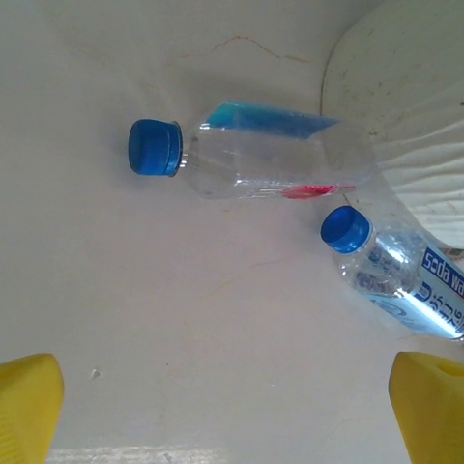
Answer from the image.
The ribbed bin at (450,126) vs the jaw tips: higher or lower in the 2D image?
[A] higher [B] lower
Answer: A
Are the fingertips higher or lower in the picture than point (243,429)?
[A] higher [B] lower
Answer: A
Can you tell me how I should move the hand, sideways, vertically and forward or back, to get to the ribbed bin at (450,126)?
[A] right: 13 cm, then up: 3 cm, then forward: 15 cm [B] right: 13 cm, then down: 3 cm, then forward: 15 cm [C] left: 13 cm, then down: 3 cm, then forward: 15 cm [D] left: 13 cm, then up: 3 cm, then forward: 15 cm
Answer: A
